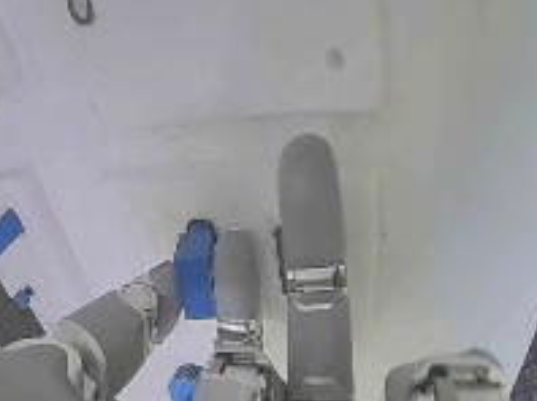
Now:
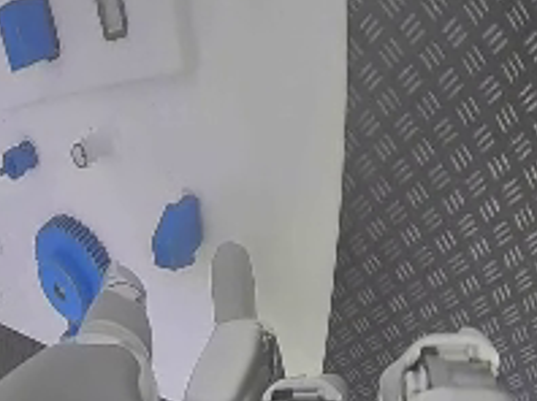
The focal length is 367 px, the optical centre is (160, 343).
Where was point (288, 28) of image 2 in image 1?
[466, 337]
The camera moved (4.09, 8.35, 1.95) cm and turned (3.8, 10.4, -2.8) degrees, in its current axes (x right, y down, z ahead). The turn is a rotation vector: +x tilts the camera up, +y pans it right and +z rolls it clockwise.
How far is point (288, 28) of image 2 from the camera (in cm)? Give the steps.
In image 1: (466, 337)
Lens distortion: too large to triangulate
Depth by eye ≈ 8.9 cm
